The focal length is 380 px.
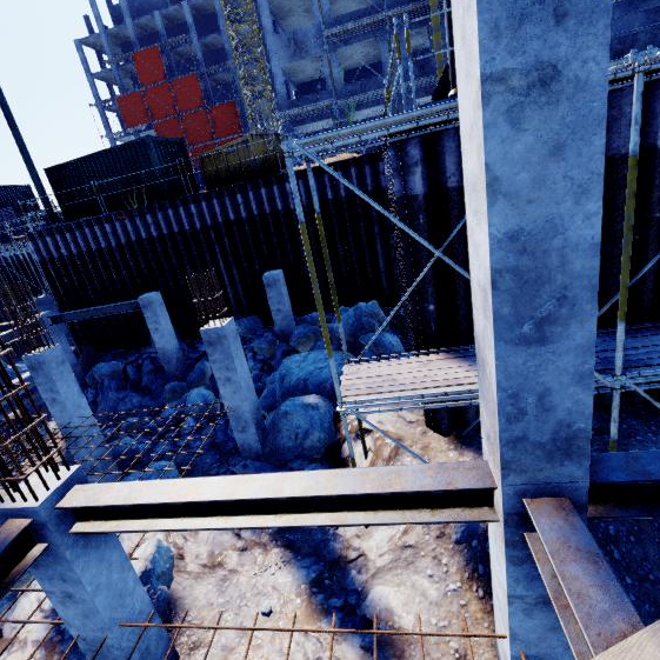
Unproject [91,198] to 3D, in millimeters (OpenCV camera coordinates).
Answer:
(-10082, -5560, 15499)

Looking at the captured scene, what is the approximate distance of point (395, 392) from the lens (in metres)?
6.25

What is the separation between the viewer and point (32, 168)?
15.8 meters

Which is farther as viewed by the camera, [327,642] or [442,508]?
[327,642]

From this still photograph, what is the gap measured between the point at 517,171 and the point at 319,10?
2864cm

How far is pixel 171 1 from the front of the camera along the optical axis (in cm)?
5159

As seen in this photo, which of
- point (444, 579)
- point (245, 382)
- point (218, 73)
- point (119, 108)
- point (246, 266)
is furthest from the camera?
point (119, 108)

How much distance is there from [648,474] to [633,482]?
0.15 m

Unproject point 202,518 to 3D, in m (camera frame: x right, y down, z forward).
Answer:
(-1.32, 1.95, 3.88)

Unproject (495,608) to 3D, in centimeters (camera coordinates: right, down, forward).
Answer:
(180, 304, 420)

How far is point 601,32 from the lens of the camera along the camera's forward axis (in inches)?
73.8

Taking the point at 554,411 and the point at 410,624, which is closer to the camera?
the point at 554,411

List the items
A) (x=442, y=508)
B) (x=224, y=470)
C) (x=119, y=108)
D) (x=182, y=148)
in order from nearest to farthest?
(x=442, y=508) < (x=224, y=470) < (x=182, y=148) < (x=119, y=108)

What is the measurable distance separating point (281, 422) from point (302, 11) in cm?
3362

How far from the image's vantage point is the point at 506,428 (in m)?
2.77

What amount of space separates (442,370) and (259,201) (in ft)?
35.8

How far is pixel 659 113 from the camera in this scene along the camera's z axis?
5588 mm

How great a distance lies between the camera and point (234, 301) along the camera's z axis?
53.2 feet

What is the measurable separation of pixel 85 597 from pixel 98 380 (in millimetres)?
14451

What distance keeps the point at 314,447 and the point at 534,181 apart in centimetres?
818

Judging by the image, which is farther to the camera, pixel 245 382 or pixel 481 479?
pixel 245 382

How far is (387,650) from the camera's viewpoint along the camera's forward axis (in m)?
5.17

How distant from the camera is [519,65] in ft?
6.43
